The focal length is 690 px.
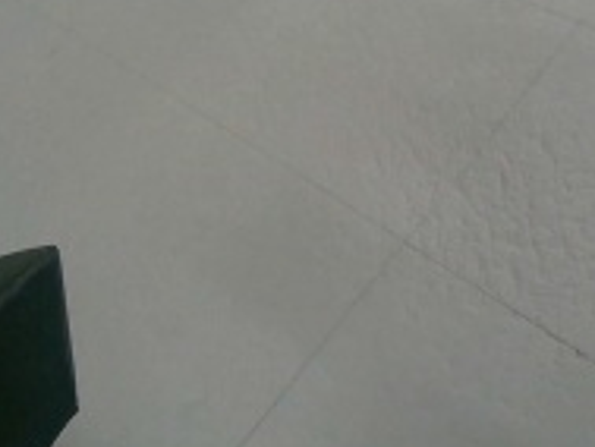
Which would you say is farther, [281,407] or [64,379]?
[281,407]

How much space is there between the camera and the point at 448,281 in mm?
184

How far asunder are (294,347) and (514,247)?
66mm

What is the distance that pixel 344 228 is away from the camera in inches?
7.88

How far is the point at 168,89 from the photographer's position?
9.60 inches

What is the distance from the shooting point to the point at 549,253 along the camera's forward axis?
180mm

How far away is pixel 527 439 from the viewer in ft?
0.527

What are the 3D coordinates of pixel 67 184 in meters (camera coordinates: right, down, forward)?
(-0.077, -0.013, 0.236)

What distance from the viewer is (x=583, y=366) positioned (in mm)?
165

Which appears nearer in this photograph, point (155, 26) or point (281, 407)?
point (281, 407)

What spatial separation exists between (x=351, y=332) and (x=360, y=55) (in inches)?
3.79

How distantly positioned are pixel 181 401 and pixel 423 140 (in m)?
0.103

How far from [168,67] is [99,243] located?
70 millimetres

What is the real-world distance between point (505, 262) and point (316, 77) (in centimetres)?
9.1

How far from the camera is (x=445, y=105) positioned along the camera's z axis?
210mm

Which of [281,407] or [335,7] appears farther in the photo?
[335,7]

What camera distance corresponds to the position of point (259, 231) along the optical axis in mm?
207

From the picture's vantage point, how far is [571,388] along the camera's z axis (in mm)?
163

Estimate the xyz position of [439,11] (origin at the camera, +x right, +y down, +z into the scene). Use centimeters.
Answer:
(4.8, -7.2, 22.9)

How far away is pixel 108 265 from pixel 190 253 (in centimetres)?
2.7

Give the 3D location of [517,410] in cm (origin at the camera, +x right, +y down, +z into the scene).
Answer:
(5.4, 4.6, 16.4)

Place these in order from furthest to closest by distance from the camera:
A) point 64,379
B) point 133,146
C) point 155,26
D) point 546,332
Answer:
point 155,26 → point 133,146 → point 546,332 → point 64,379

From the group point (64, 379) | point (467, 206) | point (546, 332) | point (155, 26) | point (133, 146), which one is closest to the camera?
point (64, 379)
